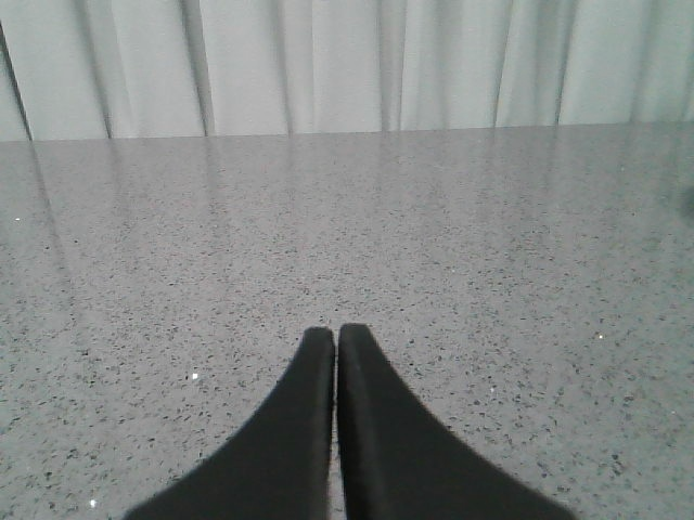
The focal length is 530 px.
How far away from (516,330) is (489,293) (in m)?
0.042

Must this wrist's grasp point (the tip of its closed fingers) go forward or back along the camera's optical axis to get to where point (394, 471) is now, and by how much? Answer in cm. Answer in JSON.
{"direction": "back", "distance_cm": 5.4}

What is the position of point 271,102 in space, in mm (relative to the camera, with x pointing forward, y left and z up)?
(706, 83, 177)

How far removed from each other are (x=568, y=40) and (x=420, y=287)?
1.698 ft

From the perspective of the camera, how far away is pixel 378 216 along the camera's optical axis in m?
0.467

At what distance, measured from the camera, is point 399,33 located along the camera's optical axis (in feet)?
2.296

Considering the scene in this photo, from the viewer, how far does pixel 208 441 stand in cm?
24.1

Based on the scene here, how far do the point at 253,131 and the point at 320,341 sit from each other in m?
0.646

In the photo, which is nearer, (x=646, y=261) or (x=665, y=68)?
(x=646, y=261)

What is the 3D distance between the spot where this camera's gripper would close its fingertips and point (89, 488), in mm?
149

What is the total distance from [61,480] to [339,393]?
17.0 centimetres

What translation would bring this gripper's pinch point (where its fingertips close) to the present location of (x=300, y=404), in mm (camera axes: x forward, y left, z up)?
(-36, 6, 4)

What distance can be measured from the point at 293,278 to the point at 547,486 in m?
0.205

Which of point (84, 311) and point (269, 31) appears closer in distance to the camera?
point (84, 311)

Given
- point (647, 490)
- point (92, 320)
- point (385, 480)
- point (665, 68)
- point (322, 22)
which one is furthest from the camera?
point (665, 68)

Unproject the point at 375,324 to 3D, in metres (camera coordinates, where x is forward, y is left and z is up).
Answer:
(0.316, -0.024, -0.052)

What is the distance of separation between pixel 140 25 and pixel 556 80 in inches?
21.18

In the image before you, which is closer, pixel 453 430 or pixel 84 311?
pixel 453 430

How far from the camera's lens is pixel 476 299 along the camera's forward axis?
33.8 cm

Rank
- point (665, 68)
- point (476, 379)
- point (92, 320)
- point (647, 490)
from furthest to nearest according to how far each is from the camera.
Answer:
point (665, 68) > point (92, 320) > point (476, 379) > point (647, 490)

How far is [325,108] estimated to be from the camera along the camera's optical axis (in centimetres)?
72.1

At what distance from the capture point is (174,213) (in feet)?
1.549

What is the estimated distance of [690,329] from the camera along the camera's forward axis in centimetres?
30.3

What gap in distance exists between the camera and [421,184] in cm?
53.5

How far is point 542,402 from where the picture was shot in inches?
10.03

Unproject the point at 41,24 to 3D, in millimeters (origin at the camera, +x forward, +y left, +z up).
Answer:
(646, 350, 255)

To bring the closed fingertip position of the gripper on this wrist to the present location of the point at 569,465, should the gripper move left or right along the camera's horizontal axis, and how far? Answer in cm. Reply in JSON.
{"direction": "right", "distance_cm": 9.6}
